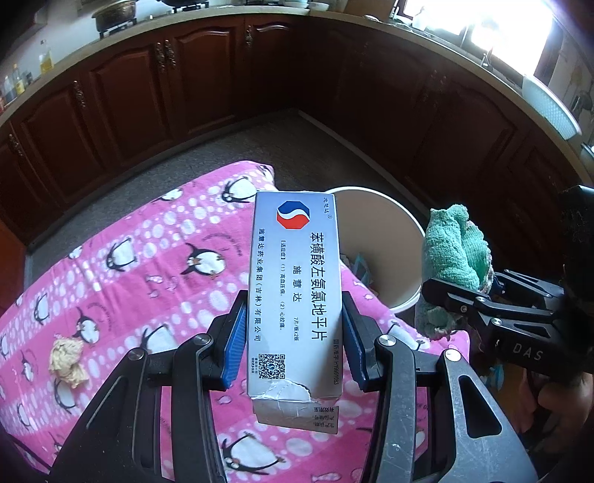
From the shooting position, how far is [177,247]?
25.8cm

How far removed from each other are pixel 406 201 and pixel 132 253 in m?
1.182

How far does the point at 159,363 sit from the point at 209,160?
48.73 inches

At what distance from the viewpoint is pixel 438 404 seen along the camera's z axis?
2.04 inches

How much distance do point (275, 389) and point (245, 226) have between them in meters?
0.219

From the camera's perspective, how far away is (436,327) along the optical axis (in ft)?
0.439

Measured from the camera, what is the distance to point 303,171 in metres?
1.138

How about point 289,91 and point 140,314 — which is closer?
point 140,314

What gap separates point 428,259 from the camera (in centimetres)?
15.5

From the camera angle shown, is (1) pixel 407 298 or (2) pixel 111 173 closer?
(1) pixel 407 298

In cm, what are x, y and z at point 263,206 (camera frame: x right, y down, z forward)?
(-1.7, -2.0, 12.4)

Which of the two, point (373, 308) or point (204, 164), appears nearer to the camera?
point (373, 308)

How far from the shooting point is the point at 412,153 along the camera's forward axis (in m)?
0.916

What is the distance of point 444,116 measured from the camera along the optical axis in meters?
0.676

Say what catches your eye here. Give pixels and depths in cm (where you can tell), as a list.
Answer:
- pink penguin-print cloth (156, 268): 24.0 cm
- crumpled paper wad (67, 359)
- torn medicine box (297, 290): 10.7 cm

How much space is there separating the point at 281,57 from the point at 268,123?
0.467 m

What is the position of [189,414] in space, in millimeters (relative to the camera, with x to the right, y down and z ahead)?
(-28, 45, 43)

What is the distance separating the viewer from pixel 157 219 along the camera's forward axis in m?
0.276
